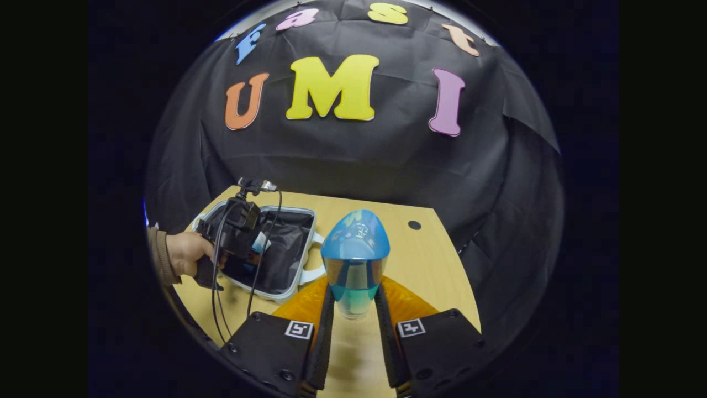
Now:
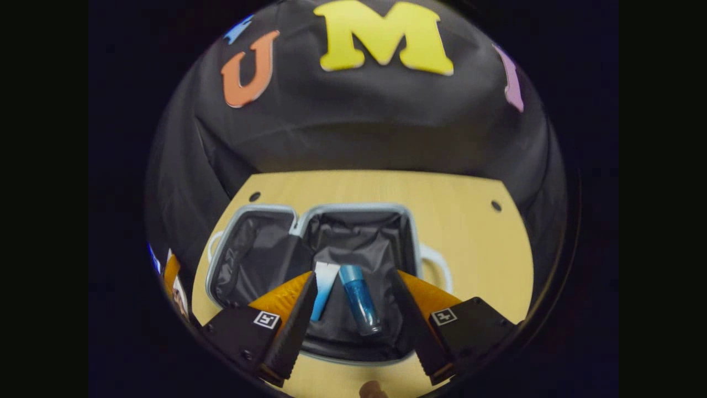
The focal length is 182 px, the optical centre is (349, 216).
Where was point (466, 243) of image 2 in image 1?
hidden
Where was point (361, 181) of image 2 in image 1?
[302, 200]
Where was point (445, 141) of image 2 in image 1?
[373, 175]
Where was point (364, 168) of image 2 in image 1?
[309, 192]
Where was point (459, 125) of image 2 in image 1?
[385, 162]
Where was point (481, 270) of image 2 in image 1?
hidden
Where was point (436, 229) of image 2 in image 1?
hidden
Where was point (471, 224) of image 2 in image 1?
hidden
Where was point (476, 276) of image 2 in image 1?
hidden
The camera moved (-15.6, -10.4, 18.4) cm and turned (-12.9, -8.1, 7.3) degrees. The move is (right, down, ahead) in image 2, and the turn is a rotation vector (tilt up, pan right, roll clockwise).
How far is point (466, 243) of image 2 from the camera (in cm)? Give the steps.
In image 1: hidden, so can't triangulate
Estimated depth ~ 37.5 cm
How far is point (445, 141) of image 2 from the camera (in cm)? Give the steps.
In image 1: (373, 175)
Lens distortion: too large to triangulate
Estimated depth ~ 52.1 cm
